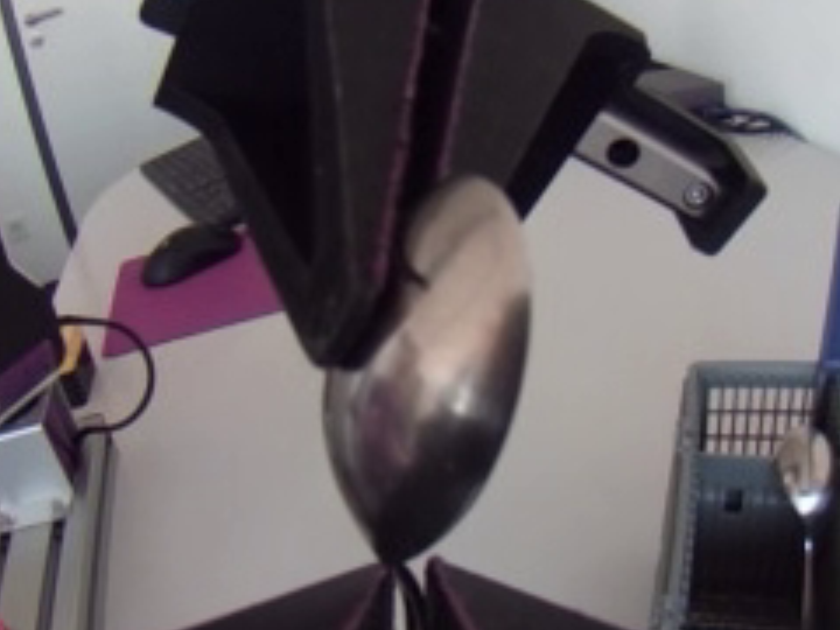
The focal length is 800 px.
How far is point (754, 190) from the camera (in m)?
0.152
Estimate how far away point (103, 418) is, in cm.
63.1
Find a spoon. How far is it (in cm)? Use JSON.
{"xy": [425, 411], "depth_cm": 7.3}
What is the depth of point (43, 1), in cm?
238.3
